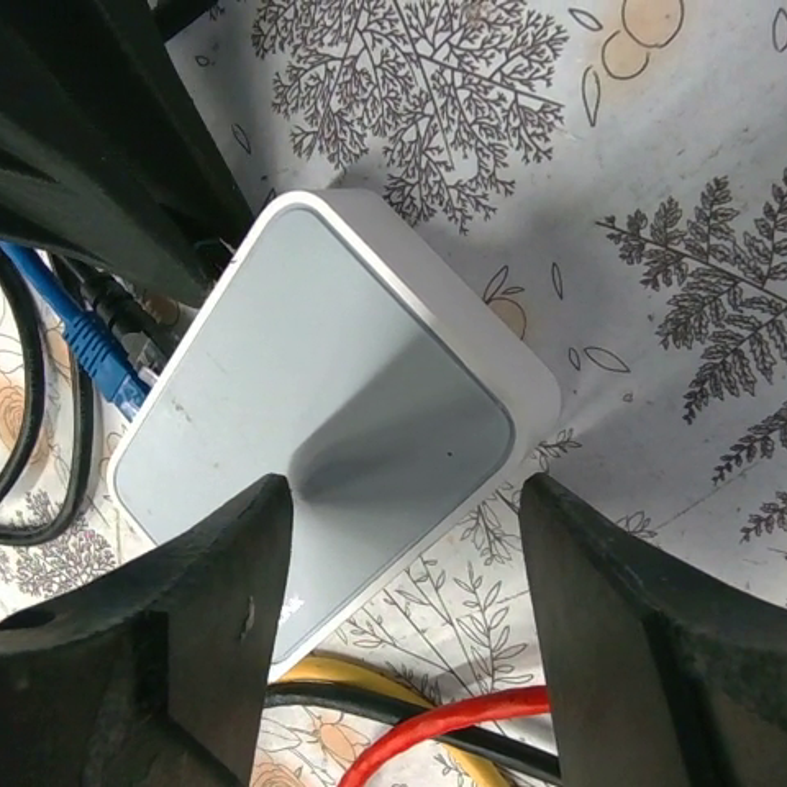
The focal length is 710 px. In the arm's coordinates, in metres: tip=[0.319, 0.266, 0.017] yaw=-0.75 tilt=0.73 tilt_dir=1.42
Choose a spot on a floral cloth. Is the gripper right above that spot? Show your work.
Floral cloth: at (753, 197)
Where the gripper would land: (406, 488)
Error right in the picture: about 0.059 m
Error up in the picture: about 0.059 m
Picture right, in the arm's axes = (cos(yaw), sin(yaw)) = (cos(-0.75), sin(-0.75)) = (0.732, -0.682)
Picture up, in the arm's axes = (-sin(yaw), cos(yaw)) = (0.682, 0.732)
Move = error right * picture right + error up * picture up = 0.059 * (0.732, -0.682) + 0.059 * (0.682, 0.732) = (0.083, 0.003) m
New position = tip + move = (0.319, 0.266) + (0.083, 0.003) = (0.402, 0.269) m
Length of the move = sqrt(0.083^2 + 0.003^2) = 0.083 m
Lined up (within 0.02 m)? 0.083 >= 0.02, so no
